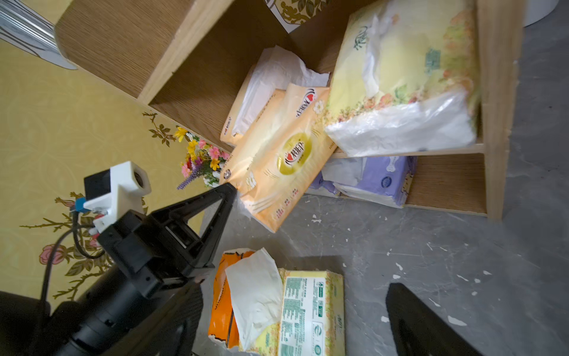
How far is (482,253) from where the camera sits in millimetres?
232

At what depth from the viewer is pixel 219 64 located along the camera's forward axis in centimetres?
30.4

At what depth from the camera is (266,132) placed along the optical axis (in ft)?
0.70

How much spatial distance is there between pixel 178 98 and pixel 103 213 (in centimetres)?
15.5

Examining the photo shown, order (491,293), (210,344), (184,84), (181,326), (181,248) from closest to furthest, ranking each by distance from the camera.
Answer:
(181,326) → (181,248) → (491,293) → (184,84) → (210,344)

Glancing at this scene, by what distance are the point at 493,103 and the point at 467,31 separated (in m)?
0.04

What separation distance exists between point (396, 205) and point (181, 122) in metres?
0.31

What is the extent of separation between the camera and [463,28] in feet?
0.37

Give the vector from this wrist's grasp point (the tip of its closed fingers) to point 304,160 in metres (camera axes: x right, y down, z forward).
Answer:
(0.012, -0.066, 0.092)

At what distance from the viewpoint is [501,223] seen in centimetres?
23.0

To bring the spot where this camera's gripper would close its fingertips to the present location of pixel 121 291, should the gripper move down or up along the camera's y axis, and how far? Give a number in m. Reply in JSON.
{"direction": "down", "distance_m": 0.032}

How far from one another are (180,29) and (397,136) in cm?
15.2

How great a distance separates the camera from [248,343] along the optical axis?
1.024 feet

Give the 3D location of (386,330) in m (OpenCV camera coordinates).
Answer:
(0.126, 0.185, 0.263)

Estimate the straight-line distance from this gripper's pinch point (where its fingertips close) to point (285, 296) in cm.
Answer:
25.7

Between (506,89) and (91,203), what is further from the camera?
(91,203)

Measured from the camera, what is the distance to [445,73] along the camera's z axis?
0.11 m

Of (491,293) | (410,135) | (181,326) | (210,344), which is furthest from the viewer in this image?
(210,344)

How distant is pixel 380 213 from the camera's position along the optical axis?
0.32m

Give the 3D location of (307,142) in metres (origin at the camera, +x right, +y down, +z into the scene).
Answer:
(0.016, -0.032, 0.187)

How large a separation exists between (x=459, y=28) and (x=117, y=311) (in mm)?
292

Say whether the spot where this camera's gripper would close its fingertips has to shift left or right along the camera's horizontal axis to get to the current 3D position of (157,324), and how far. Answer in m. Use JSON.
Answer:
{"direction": "left", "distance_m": 0.047}

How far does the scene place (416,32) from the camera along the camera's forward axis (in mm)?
122

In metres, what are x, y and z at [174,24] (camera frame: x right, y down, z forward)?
(-0.152, -0.187, 0.260)

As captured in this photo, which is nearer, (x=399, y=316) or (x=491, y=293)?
(x=399, y=316)

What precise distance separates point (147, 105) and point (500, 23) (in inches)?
12.23
